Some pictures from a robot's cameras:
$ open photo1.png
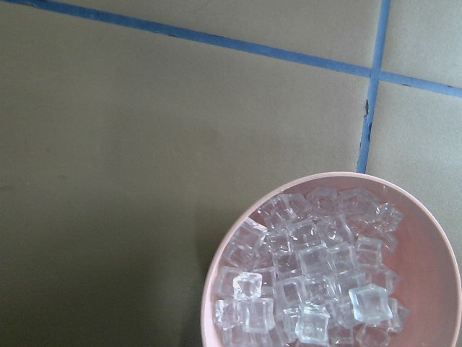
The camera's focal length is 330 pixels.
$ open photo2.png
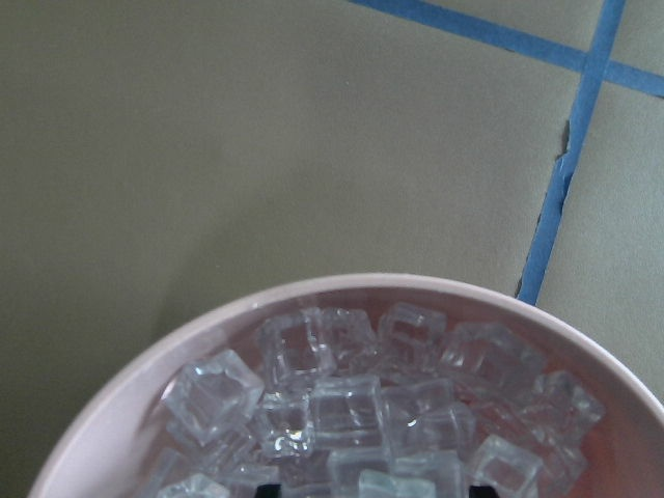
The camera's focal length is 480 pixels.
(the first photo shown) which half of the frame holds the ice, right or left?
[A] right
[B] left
A

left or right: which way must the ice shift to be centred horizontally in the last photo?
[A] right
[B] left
A

